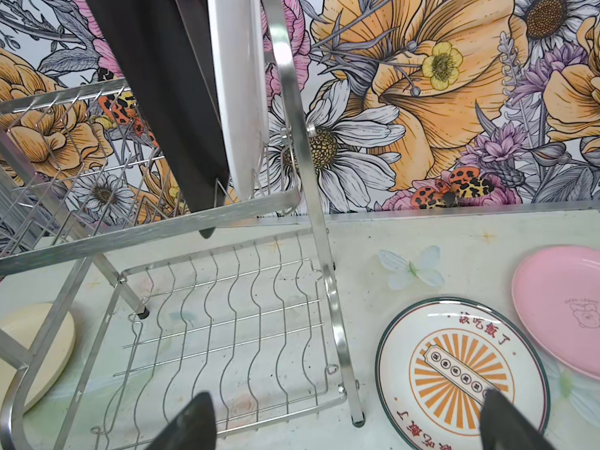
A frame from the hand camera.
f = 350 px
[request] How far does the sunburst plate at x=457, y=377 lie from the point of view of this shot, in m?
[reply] 0.417 metres
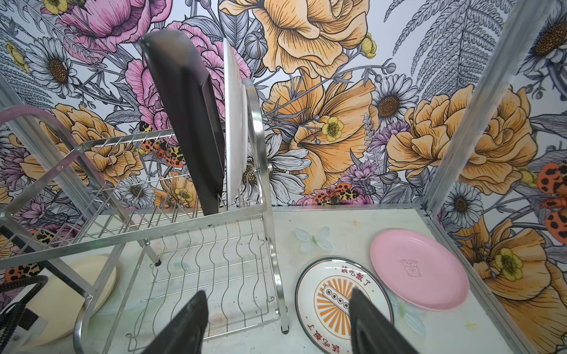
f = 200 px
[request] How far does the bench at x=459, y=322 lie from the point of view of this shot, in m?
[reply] 0.400 metres
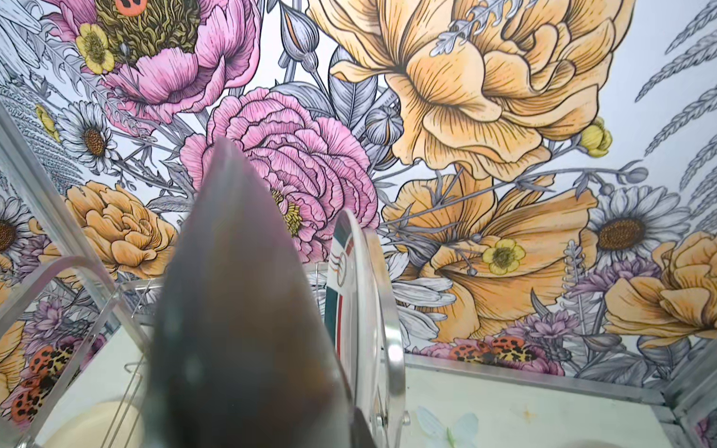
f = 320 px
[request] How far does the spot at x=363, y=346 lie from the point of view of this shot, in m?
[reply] 0.177 metres
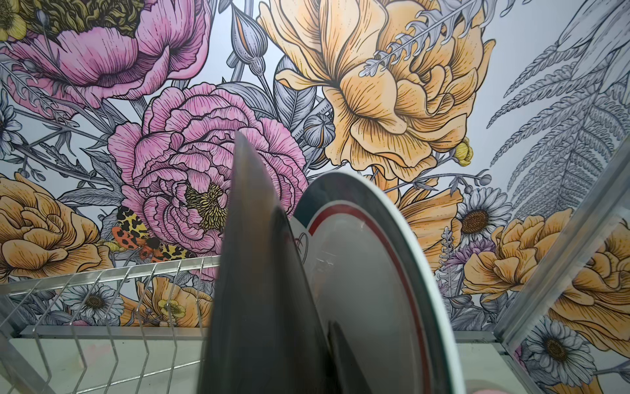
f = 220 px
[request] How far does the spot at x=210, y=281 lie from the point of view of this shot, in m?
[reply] 0.485 metres
